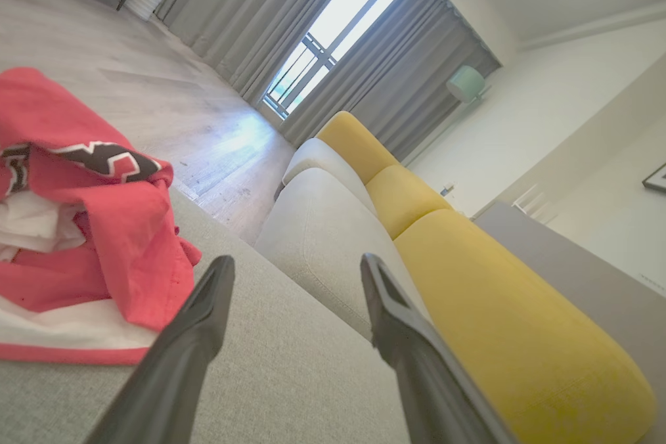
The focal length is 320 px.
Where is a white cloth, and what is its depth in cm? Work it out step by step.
Location: (25, 222)
Opposite edges: (12, 194), (23, 248)
Size in the image = sqrt((23 - 12)^2 + (248 - 194)^2) = 55 px
Actual size: about 3.3 cm
Depth = focal length * actual size / size in the image = 320 * 3.3 / 55 = 19.2 cm
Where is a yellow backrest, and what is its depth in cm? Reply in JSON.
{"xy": [562, 383], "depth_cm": 67.5}
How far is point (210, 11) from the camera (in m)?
3.121
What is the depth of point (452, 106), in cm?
333.9
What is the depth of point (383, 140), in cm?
351.1
